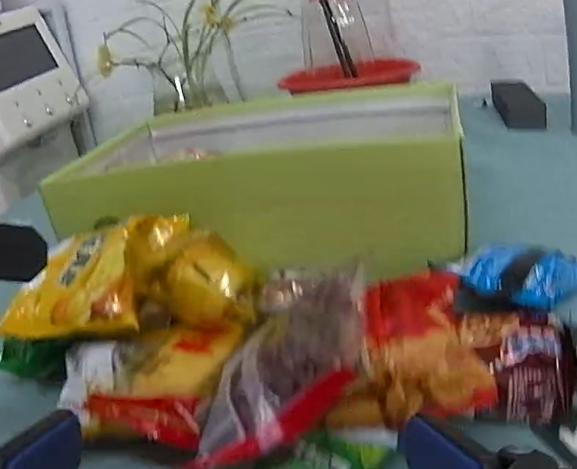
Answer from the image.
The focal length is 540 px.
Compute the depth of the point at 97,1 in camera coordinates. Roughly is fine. Roughly 33 inches.
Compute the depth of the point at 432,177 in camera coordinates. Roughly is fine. Roughly 11 inches.
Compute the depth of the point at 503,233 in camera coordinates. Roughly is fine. Roughly 14 inches.
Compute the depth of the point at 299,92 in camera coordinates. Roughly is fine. Roughly 25 inches.
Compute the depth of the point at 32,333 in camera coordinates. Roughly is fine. Roughly 10 inches.
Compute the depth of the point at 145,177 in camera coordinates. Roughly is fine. Roughly 13 inches.
